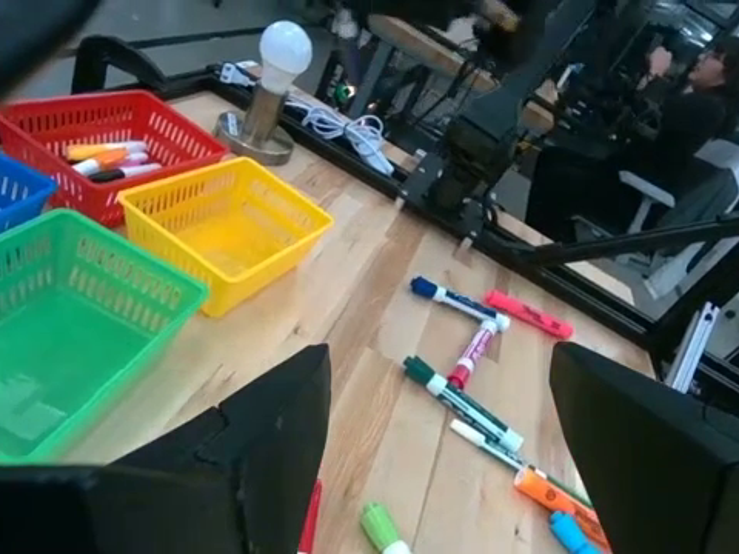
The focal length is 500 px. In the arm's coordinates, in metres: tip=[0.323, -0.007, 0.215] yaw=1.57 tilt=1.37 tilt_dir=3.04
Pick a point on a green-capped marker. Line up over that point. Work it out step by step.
Green-capped marker: pixel (377, 523)
Spot straight below the gripper: below the picture
Offset right in the picture ≈ 0.068 m
Offset up in the picture ≈ 0.096 m
Picture right, in the arm's axes = (cos(yaw), sin(yaw)) = (cos(1.57), sin(1.57)) = (0.001, 1.000)
Picture up, in the arm's axes = (-sin(yaw), cos(yaw)) = (-1.000, 0.001)
Move = offset right * picture right + offset up * picture up = 0.068 * (0.001, 1.000) + 0.096 * (-1.000, 0.001) = (-0.096, 0.068) m
Goal = tip + move = (0.323, -0.007) + (-0.096, 0.068) = (0.227, 0.061) m
Distance to move = sqrt((-0.096)^2 + 0.068^2) = 0.118 m
Lined up before the move (within 0.02 m)? 0.118 >= 0.02, so no
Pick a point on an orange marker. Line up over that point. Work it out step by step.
Orange marker: pixel (531, 483)
Spot straight below the gripper: below the picture
Offset right in the picture ≈ 0.201 m
Offset up in the picture ≈ 0.165 m
Picture right, in the arm's axes = (cos(yaw), sin(yaw)) = (cos(1.57), sin(1.57)) = (0.001, 1.000)
Picture up, in the arm's axes = (-sin(yaw), cos(yaw)) = (-1.000, 0.001)
Move = offset right * picture right + offset up * picture up = 0.201 * (0.001, 1.000) + 0.165 * (-1.000, 0.001) = (-0.165, 0.201) m
Goal = tip + move = (0.323, -0.007) + (-0.165, 0.201) = (0.158, 0.194) m
Distance to move = sqrt((-0.165)^2 + 0.201^2) = 0.260 m
Lined up before the move (within 0.02 m)? 0.260 >= 0.02, so no
